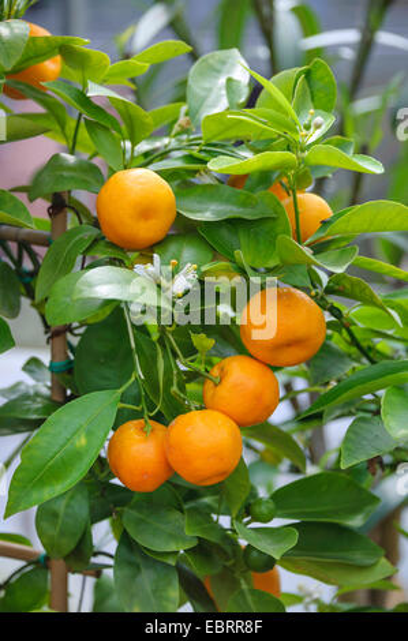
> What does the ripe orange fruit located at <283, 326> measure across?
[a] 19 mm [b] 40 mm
[b] 40 mm
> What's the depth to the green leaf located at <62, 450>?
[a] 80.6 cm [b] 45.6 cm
[b] 45.6 cm
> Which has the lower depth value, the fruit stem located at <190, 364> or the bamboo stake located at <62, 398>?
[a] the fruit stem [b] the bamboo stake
[a] the fruit stem
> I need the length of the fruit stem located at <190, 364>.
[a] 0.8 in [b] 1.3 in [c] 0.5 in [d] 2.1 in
[b] 1.3 in
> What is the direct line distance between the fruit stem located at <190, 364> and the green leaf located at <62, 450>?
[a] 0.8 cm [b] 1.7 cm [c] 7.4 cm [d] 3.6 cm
[c] 7.4 cm
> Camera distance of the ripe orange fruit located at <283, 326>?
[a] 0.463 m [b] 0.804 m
[a] 0.463 m
